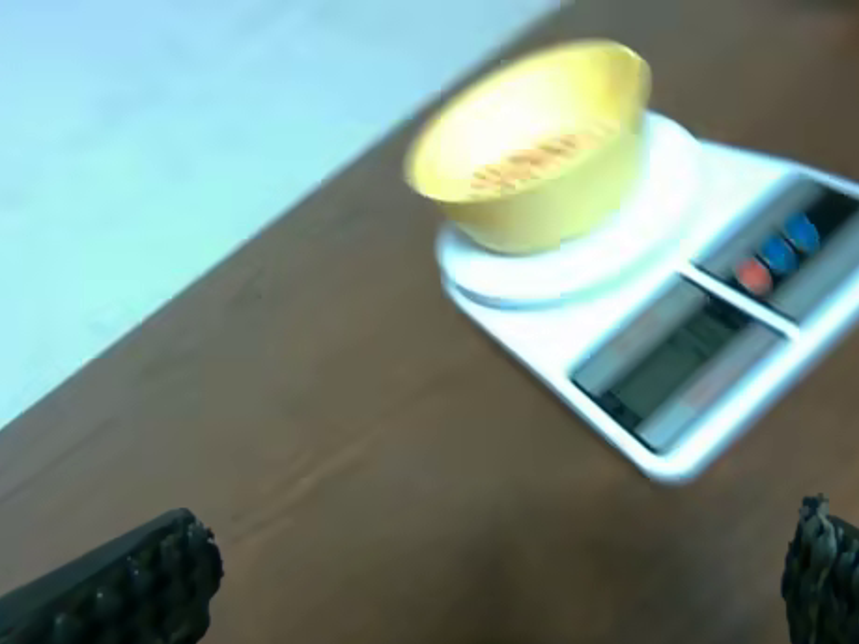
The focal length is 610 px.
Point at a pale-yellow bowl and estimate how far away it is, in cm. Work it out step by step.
Position in the image: (572, 90)
Opposite edges: (460, 226), (634, 52)
Size in pixels = √((634 − 460)² + (226 − 52)²) = 246 px
Actual size ≈ 11.5 cm
Distance = focal length × actual size ÷ size in pixels = 610 × 11.5 ÷ 246 = 28.5 cm
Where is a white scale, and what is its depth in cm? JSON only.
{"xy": [673, 318], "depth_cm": 24.8}
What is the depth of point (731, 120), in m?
0.369
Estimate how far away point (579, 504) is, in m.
0.232
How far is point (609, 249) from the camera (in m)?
0.270
